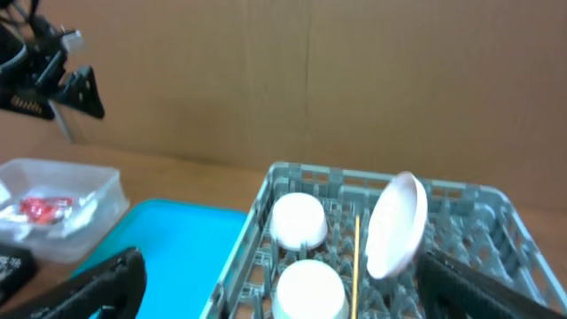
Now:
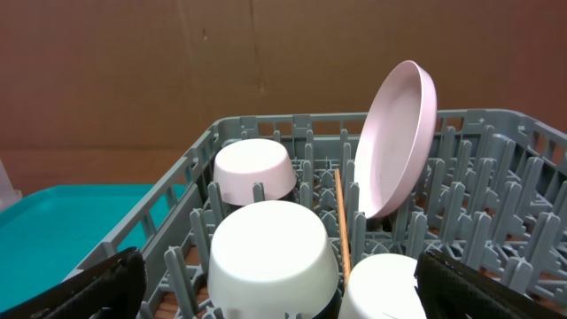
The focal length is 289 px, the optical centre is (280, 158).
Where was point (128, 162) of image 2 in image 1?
[197, 177]
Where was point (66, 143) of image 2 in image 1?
[146, 149]
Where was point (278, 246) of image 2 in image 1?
[316, 300]
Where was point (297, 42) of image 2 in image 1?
[339, 107]
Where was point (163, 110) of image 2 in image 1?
[225, 138]
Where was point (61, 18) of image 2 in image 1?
[153, 62]
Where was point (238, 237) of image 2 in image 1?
[293, 290]
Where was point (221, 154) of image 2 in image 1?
[277, 208]
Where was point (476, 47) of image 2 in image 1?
[486, 130]
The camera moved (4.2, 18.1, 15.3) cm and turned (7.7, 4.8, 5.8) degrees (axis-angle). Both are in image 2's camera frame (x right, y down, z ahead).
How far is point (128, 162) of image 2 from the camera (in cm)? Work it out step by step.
Match in image 1: (197, 177)
Lens distortion: small
Corrected for the turn = (197, 177) rotated by (-7.7, -4.8, -5.8) degrees = (173, 228)
Shift in y = 228 − 162 = 66 px
Pixels from centre = 228 − 158 = 70 px
Depth = (focal length × move down − pixels from centre × move ahead) ÷ shift = (289 × 18.1 − 70 × 15.3) ÷ 66 = (5230.9 − 1071) ÷ 66 = 4159.9 ÷ 66 = 63.0 cm
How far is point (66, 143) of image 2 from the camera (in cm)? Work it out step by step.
Match in image 1: (146, 149)
Lens distortion: small
Corrected for the turn = (146, 149) rotated by (-7.7, -4.8, -5.8) degrees = (116, 204)
Shift in y = 204 − 143 = 61 px
Pixels from centre = 204 − 158 = 46 px
Depth = (focal length × move down − pixels from centre × move ahead) ÷ shift = (289 × 18.1 − 46 × 15.3) ÷ 61 = (5230.9 − 703.8) ÷ 61 = 4527.1 ÷ 61 = 74.2 cm
